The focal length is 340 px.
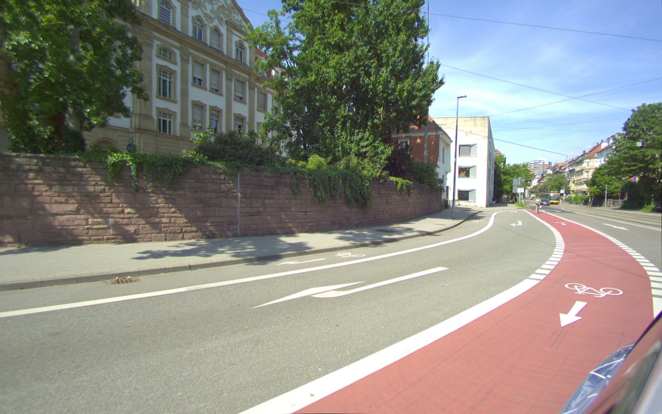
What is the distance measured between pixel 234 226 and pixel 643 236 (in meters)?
16.8

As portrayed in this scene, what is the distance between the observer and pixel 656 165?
53.9 meters

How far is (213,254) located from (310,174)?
5.88 metres

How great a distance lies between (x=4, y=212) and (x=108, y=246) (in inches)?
99.4

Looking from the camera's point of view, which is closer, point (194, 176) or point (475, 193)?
point (194, 176)

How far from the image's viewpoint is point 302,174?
13.4 meters

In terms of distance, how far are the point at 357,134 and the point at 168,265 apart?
15765mm

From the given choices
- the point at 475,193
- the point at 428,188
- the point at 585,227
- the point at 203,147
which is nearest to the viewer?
the point at 203,147

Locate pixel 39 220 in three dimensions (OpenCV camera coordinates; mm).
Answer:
(-7602, 437, 9073)

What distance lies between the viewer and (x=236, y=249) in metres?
9.49

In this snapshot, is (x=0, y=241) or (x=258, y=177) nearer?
(x=0, y=241)

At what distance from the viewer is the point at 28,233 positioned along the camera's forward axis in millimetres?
8981

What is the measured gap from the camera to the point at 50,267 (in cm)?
689

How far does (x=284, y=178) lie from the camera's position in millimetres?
12913

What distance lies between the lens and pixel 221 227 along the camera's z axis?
11488mm

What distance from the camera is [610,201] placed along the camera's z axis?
7211 centimetres

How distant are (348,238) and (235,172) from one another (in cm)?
457

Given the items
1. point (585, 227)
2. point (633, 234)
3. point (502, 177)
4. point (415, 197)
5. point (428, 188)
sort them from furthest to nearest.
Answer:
1. point (502, 177)
2. point (428, 188)
3. point (415, 197)
4. point (585, 227)
5. point (633, 234)

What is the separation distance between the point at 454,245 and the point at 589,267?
13.7ft

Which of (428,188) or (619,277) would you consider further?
(428,188)

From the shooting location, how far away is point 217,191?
11.4 meters

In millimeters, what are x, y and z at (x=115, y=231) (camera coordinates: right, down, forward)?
(-6071, 782, 9853)

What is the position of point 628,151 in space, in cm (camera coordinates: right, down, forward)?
(4556, -746, 5163)
